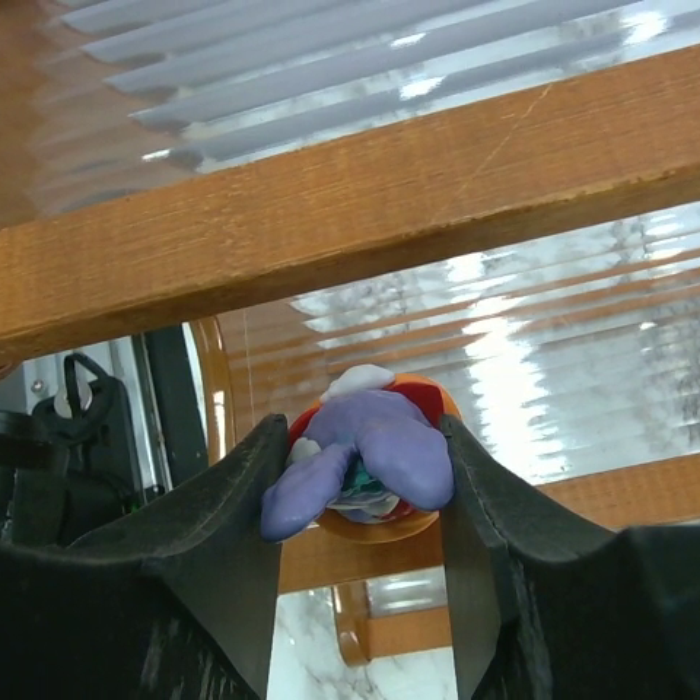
Prompt: What's the camera depth reading for the toy seen at (369, 455) in cm? Format: JSON
Response: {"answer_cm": 11.0}

